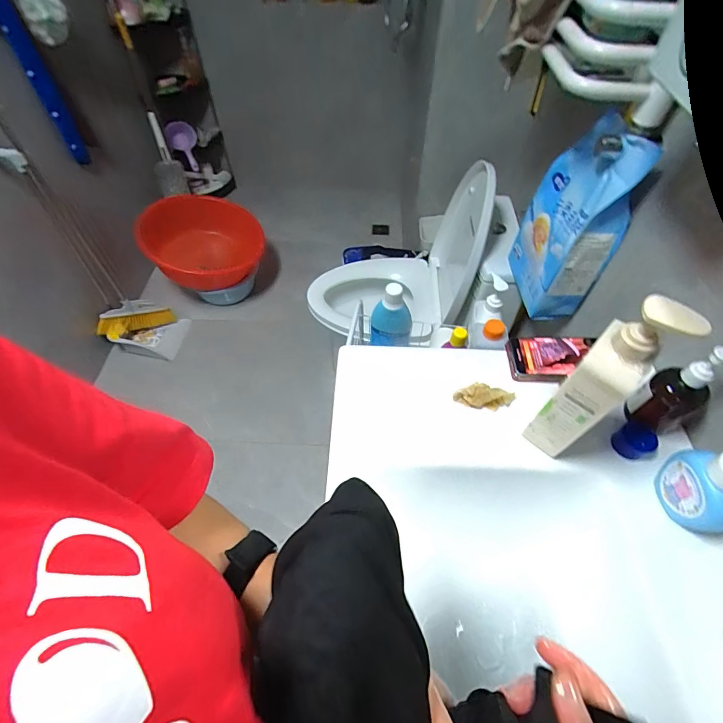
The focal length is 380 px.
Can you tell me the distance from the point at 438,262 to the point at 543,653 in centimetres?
121.2

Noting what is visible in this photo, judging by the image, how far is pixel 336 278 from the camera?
4.459ft

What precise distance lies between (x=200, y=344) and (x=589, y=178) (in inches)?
58.18

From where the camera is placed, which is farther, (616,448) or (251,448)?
(251,448)

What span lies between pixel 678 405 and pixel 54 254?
1774mm

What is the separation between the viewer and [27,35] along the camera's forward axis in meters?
1.211

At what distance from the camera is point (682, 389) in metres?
0.495

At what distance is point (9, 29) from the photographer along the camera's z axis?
1170mm

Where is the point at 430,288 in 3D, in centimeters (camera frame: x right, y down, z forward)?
(24.6, -25.8, 136.6)

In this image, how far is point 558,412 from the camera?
0.472 m

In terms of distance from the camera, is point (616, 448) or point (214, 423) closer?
point (616, 448)

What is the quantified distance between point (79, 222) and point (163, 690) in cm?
168.5

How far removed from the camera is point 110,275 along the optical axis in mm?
1528

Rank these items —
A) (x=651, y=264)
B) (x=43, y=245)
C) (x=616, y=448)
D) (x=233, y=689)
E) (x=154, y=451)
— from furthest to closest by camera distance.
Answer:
(x=43, y=245), (x=651, y=264), (x=616, y=448), (x=154, y=451), (x=233, y=689)

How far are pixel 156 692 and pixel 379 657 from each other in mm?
109

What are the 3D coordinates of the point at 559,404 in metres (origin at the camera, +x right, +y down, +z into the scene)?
(0.238, 0.052, 0.463)

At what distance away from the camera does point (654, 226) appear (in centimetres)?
68.6

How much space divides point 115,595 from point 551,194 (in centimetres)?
92.5

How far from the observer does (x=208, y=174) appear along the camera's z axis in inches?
84.99

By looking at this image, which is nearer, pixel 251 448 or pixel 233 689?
pixel 233 689

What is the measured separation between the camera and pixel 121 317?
1.573 m

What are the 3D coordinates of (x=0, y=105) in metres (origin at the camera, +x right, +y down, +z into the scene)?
(-1.142, -0.810, 1.216)

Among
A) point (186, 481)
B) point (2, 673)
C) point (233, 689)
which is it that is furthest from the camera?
point (186, 481)
